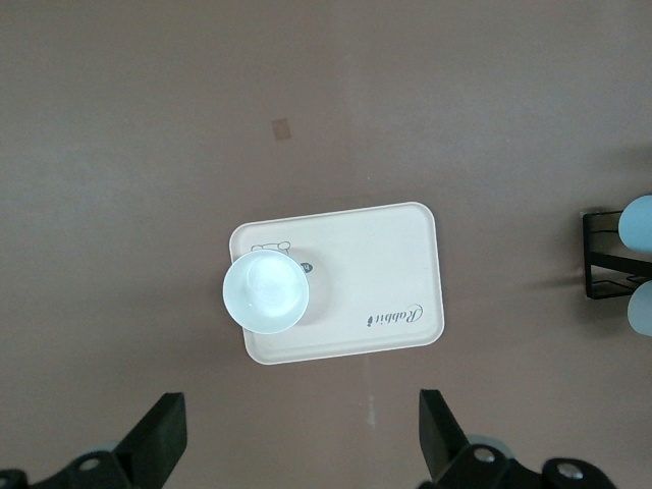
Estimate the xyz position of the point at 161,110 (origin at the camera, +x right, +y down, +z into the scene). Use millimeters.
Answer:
(-243, -200, 568)

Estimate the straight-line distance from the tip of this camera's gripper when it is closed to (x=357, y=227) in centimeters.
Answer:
43.7

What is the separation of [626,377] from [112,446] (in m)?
0.823

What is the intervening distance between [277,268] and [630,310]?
18.83 inches

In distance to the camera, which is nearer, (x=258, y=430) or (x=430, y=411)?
(x=430, y=411)

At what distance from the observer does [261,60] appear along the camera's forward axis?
55.9 cm

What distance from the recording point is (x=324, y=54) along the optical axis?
1.831 ft

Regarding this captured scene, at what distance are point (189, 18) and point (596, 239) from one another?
26.46 inches

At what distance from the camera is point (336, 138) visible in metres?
0.573

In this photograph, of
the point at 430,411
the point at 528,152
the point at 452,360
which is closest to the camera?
the point at 430,411

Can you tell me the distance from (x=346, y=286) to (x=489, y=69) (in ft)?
1.231

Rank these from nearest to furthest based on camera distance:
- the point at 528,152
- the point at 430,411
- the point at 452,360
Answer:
the point at 430,411, the point at 528,152, the point at 452,360

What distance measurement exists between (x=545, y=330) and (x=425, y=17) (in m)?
0.498

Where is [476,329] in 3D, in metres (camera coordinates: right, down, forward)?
(0.227, 0.125, 0.608)

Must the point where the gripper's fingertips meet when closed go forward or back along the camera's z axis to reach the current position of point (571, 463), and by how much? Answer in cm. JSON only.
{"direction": "back", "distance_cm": 6.7}

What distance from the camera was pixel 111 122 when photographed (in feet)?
1.871

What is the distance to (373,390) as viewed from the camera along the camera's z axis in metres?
0.619

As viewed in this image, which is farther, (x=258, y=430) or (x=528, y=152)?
(x=258, y=430)

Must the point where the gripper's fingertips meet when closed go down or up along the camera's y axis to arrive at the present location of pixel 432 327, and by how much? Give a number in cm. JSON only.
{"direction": "down", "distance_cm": 5.8}

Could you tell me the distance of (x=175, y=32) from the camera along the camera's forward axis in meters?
0.555

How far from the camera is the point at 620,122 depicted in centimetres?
57.0

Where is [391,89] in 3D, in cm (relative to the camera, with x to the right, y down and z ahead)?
(9.0, -22.9, 56.4)

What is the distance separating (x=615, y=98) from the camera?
0.566 m

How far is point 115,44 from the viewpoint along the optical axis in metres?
0.557

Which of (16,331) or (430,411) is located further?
(16,331)

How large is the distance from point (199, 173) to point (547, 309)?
0.566 m

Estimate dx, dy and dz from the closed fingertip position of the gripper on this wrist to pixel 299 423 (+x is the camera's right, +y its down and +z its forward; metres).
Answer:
(-0.038, 0.215, 0.461)
